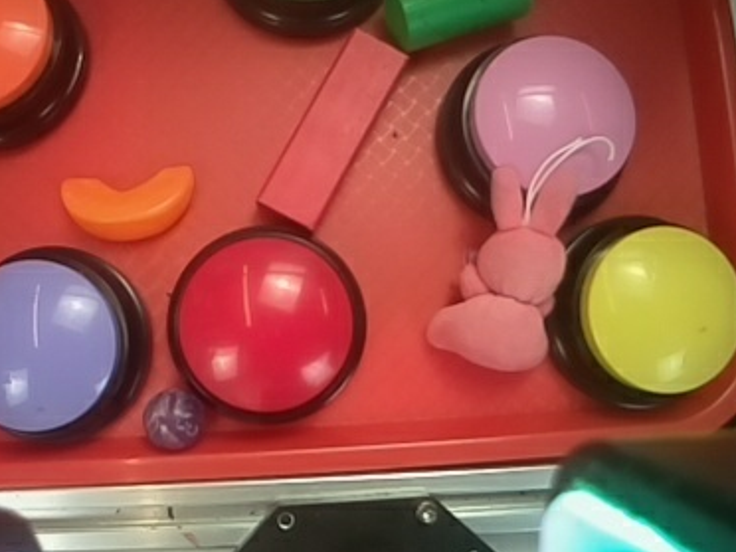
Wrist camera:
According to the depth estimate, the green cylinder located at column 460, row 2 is 0.293 m from the camera.
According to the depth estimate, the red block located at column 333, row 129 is 0.292 m from the camera.
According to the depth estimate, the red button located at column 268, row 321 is 0.261 m from the camera.
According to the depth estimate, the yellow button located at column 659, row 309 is 0.278 m from the camera.
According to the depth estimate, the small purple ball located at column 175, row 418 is 0.267 m from the camera.
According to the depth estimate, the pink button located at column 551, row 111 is 0.280 m from the camera.
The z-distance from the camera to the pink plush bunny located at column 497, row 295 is 0.276 m.
